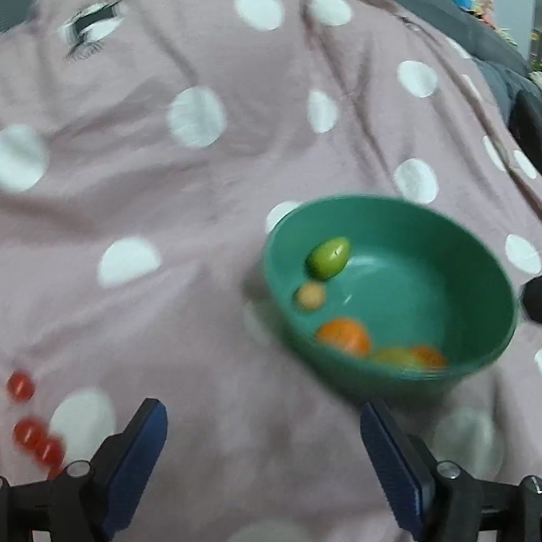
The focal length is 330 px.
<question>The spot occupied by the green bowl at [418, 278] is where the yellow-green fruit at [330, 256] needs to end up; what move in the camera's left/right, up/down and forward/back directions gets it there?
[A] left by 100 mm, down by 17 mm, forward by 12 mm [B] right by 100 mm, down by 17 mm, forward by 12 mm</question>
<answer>[B]</answer>
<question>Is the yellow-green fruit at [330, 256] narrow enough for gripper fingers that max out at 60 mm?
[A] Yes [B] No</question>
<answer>[A]</answer>
